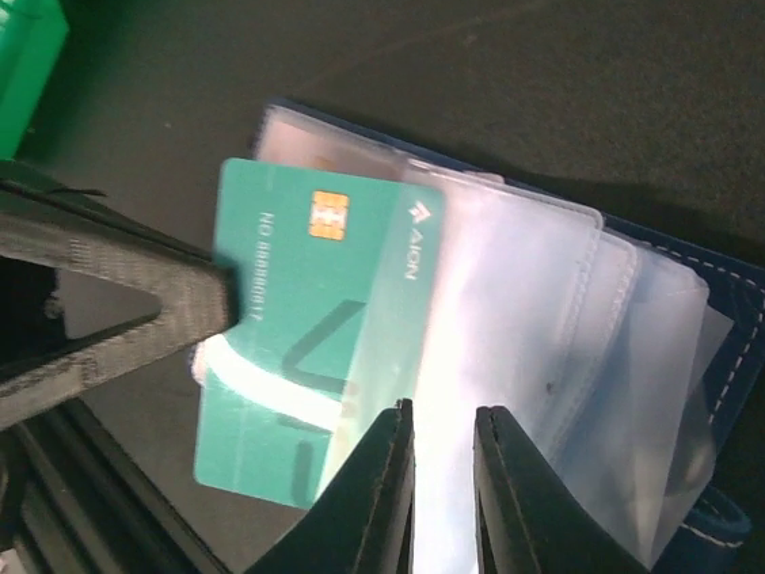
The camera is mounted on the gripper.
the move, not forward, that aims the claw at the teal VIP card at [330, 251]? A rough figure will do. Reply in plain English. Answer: You point straight at the teal VIP card at [330, 251] after moving 27 mm left and 16 mm up.
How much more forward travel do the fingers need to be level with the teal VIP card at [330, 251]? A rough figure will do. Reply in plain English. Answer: Measured along the approach axis, the fingertips are short of the teal VIP card at [330, 251] by 43 mm.
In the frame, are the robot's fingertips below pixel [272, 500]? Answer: No.
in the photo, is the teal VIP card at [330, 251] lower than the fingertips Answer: No.
